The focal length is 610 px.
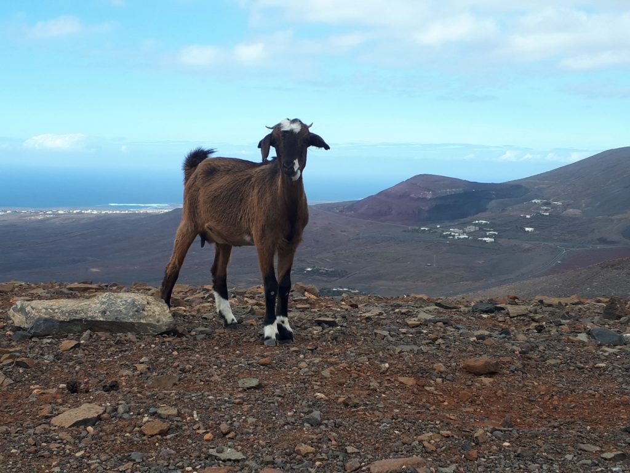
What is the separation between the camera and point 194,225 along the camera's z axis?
1101cm

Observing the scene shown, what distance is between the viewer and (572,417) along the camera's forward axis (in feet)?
21.6

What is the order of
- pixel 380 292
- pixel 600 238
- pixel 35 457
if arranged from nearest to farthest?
pixel 35 457, pixel 380 292, pixel 600 238

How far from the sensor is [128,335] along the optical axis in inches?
353

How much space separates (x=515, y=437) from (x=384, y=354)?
283 centimetres

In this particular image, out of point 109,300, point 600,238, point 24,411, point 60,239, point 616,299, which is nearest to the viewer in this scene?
point 24,411

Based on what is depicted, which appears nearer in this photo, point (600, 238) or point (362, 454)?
point (362, 454)

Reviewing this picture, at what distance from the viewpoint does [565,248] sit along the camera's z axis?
48.9 metres

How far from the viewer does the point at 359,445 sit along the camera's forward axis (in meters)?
5.52

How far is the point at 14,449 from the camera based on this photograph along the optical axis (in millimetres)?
5355

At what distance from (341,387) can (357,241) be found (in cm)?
5159

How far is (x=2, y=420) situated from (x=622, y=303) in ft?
37.2

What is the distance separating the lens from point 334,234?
61.5m

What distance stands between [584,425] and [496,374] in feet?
5.50

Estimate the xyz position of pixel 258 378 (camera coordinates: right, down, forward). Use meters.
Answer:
(-0.68, 1.72, 7.36)

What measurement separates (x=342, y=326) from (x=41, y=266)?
51.5 m

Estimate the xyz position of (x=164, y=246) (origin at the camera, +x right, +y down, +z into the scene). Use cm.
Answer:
(-1632, 110, 6594)

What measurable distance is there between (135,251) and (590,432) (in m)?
61.4

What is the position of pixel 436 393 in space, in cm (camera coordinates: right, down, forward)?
(142, 184, 710)

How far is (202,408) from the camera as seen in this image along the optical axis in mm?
6293

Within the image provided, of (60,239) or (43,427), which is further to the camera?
(60,239)

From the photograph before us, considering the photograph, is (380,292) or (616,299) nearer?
(616,299)

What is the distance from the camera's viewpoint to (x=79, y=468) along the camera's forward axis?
5.03 metres
